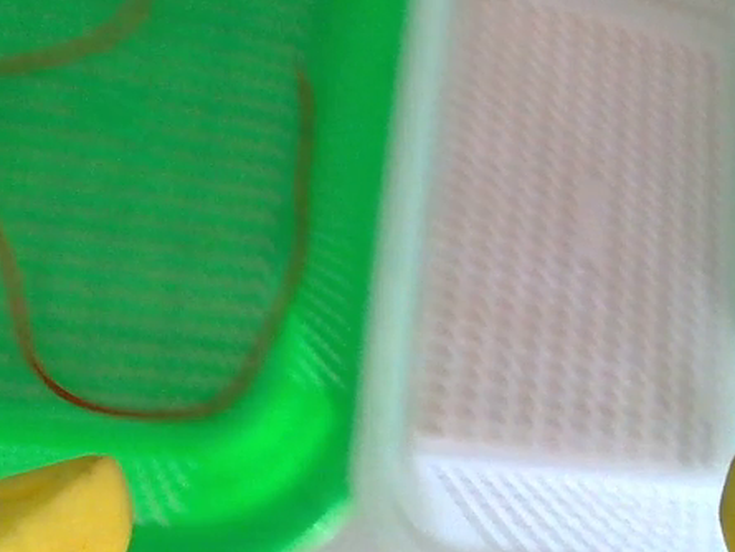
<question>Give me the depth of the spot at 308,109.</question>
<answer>about 336 millimetres</answer>
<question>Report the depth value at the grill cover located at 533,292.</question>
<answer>This photo doesn't show any grill cover.</answer>
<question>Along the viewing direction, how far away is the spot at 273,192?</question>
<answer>about 326 millimetres</answer>
